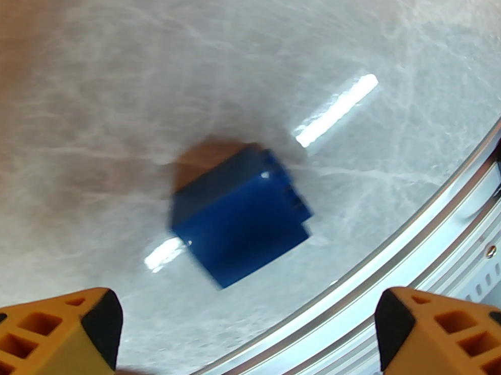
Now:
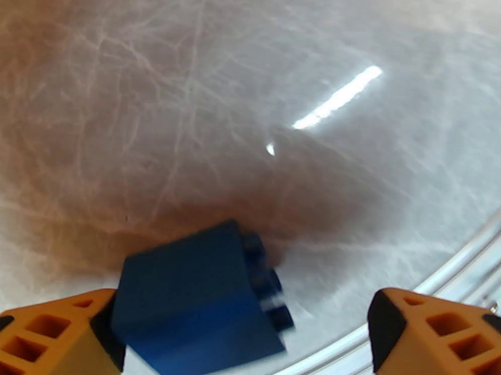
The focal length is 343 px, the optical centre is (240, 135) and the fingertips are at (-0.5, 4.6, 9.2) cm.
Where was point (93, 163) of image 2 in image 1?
[154, 107]
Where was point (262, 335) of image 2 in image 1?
[287, 228]
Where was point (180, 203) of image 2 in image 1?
[220, 134]
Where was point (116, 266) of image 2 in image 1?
[167, 196]
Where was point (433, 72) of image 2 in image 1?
[394, 32]
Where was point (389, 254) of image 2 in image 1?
[383, 180]
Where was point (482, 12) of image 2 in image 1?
out of view
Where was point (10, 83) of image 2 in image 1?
[88, 51]
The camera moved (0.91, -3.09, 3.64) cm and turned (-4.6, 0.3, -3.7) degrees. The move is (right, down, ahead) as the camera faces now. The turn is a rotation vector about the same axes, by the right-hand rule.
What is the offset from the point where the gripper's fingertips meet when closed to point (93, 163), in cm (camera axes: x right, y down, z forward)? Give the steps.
Same point in image 1: (154, 107)
Lens distortion: small
Without the rotation = (154, 107) rotated by (4.6, -0.3, 3.7) degrees = (154, 73)
Shift in y = 73 - 163 = -90 px
Pixels from centre = 73 - 135 = -62 px
Depth = (focal length * move down - pixels from centre * move ahead) / shift = (343 * (-3.09) - (-62) * 3.64) / (-90) = (-1059.87 - (-225.68)) / (-90) = -834.19 / (-90) = 9.3 cm
Right of the camera: about -4.3 cm
Down from the camera: about 0.8 cm
From the fingertips = (right, down, depth) - fingertips = (-4.3, 0.8, 9.3) - (-0.5, 4.6, 9.2) = (-3.8, -3.8, 0.1) cm
If I closed now, would that point be between the fingertips? no
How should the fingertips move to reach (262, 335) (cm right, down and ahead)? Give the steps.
Same point in image 1: (287, 228)
Lens distortion: too large to triangulate
Depth by eye: about 7.5 cm
Right of the camera: about 0.6 cm
Down from the camera: about 5.0 cm
From the fingertips = (right, down, depth) - fingertips = (0.6, 5.0, 7.5) - (-0.5, 4.6, 9.2) = (1.1, 0.4, -1.7) cm
If I closed now, would that point be between the fingertips? yes
